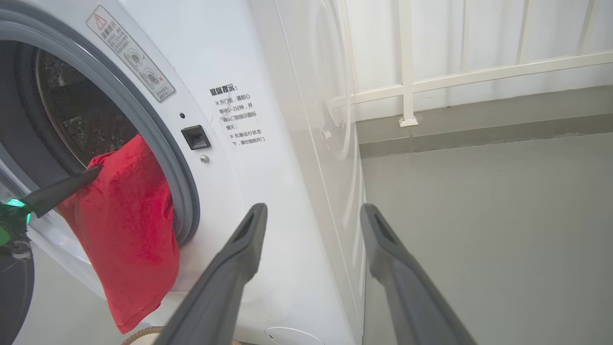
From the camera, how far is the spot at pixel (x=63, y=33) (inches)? The depth is 7.4 in.
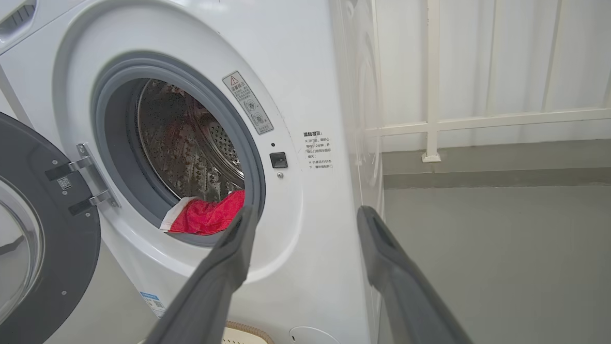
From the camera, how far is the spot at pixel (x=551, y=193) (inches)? The depth is 35.1 in.
